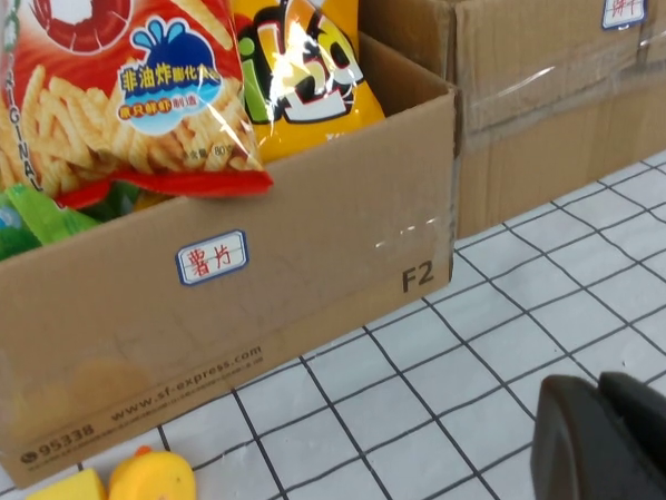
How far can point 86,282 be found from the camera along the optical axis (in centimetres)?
32.4

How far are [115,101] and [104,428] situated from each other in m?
0.188

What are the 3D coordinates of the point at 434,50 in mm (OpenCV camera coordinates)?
(63, -123, 418)

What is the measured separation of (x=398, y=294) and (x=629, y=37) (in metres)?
0.239

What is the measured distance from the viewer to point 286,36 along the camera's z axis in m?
0.387

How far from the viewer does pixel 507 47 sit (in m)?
0.425

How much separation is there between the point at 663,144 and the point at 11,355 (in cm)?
52.2

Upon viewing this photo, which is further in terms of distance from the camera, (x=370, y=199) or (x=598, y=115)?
(x=598, y=115)

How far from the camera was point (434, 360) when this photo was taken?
0.434 metres

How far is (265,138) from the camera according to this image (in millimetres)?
378

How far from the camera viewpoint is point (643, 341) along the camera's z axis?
43.0cm

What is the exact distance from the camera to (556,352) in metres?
0.429

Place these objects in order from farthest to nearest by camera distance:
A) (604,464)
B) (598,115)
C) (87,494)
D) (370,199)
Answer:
(598,115) → (370,199) → (87,494) → (604,464)

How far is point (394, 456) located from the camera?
384 mm

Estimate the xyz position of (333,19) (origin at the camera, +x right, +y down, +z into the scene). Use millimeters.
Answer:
(0, -146, 428)

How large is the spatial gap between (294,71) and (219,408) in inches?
8.27

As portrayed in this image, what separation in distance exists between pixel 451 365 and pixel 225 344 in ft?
0.471

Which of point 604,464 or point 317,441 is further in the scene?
point 317,441

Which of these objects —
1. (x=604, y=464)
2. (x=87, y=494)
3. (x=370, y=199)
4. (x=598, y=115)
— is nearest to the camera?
(x=604, y=464)

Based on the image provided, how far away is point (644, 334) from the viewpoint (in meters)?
0.434

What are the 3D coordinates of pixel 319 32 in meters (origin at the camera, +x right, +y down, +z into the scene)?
(-0.008, -0.127, 0.395)

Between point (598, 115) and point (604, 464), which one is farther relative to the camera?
point (598, 115)

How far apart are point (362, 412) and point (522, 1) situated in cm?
26.7
